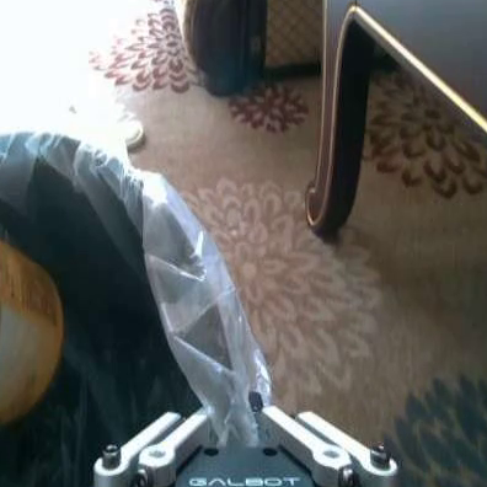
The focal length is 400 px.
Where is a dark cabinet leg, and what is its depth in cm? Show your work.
Pixel: (344, 89)
Edges: (321, 122), (364, 128)
Size in the image = √((364 − 321)² + (128 − 122)²) = 43 px
Physical size ≈ 6.6 cm
Depth = focal length × physical size / size in the image = 400 × 6.6 / 43 = 61.4 cm
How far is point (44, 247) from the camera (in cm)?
21.6
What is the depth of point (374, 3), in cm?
49.7
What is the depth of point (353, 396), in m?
0.552
